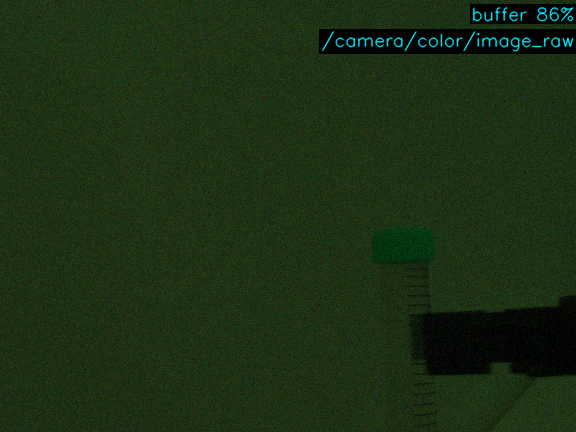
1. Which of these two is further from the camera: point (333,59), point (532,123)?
Point (532,123)
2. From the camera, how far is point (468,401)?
583 mm
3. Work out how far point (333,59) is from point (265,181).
127 mm
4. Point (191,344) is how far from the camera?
387 mm
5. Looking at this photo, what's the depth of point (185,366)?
384 mm
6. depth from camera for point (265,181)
423 mm
